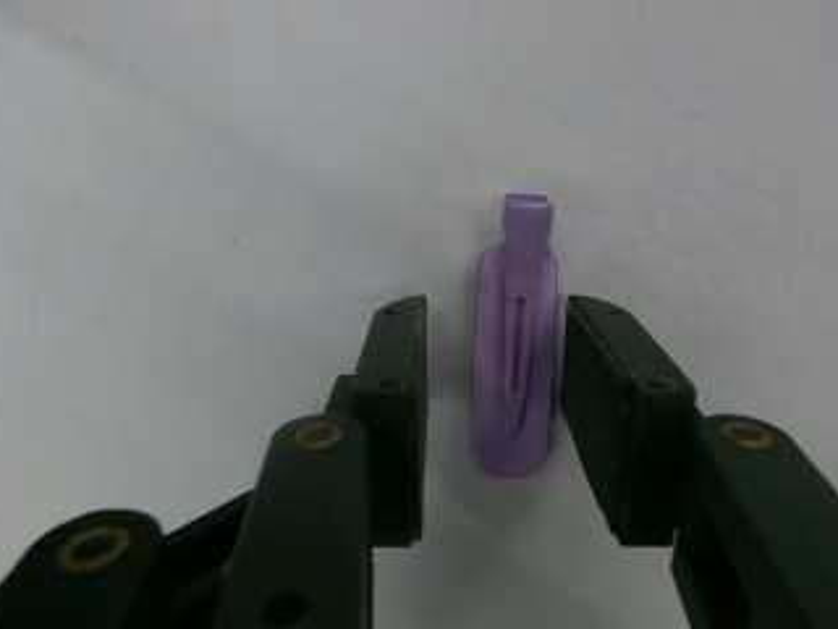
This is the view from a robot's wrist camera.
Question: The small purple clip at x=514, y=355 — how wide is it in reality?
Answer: 0.5 in

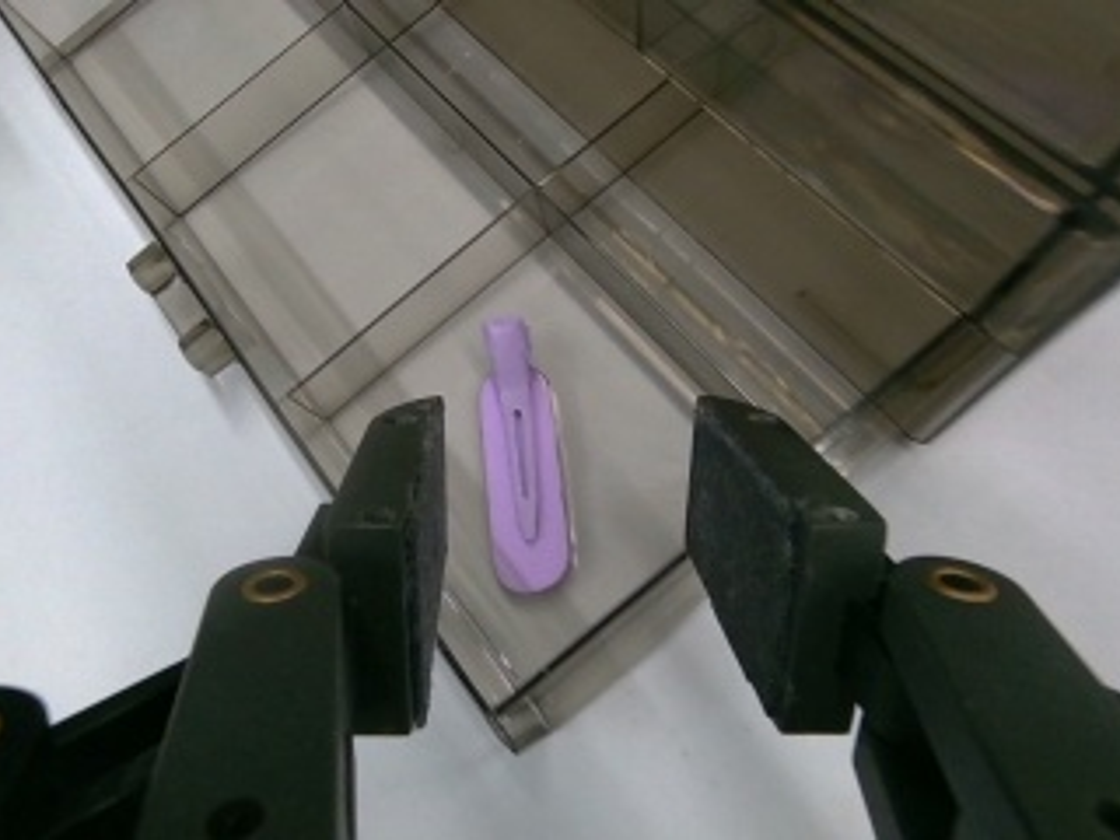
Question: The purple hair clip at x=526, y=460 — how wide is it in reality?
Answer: 0.6 in

